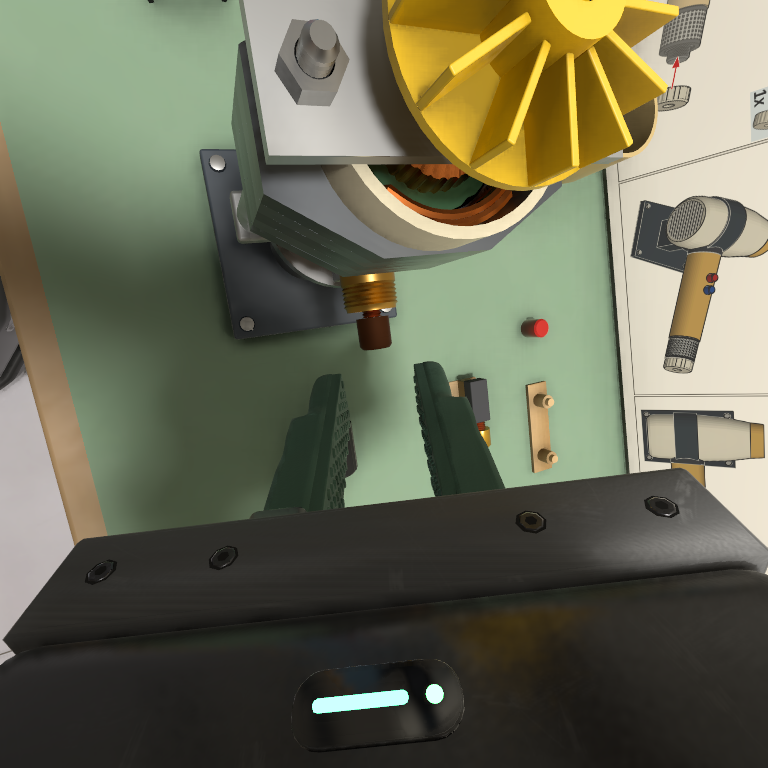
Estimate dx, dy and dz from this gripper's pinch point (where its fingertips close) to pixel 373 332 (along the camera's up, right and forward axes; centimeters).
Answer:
(2.1, -0.2, -1.3)

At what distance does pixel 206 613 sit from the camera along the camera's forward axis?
61 millimetres

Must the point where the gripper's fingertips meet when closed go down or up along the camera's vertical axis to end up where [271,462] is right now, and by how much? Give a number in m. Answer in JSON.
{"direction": "down", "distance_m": 0.041}

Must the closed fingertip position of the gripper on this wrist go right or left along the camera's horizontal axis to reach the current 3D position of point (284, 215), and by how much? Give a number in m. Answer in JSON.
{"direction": "left", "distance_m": 0.021}

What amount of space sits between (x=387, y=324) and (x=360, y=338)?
0.036 feet

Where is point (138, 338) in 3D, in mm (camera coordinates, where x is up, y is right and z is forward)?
(22, -118, 204)

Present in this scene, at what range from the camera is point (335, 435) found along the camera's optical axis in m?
0.125

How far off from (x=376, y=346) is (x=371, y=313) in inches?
0.47

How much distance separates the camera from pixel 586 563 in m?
0.061

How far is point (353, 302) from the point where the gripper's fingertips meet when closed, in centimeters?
3.6

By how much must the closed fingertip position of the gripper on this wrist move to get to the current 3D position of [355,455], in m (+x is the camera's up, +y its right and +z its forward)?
(-0.036, -0.014, 0.069)

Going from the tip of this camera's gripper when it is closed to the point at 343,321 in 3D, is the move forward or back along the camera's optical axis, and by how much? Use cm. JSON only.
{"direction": "forward", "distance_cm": 6.9}

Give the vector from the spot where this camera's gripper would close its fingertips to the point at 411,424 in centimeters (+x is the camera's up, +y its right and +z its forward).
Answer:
(-2.2, 1.8, 10.0)

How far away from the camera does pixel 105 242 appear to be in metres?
0.195

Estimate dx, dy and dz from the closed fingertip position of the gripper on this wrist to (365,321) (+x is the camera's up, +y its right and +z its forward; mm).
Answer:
(25, -5, -13)

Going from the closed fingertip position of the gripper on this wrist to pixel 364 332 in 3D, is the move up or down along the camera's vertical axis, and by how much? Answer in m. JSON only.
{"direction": "up", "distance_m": 0.021}

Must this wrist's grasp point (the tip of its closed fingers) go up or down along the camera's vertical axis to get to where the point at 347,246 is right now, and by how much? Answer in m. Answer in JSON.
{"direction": "up", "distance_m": 0.035}

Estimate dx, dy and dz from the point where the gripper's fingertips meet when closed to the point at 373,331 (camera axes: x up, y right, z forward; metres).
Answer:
(0.021, -0.002, -0.013)

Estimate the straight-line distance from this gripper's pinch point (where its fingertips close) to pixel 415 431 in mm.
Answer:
108
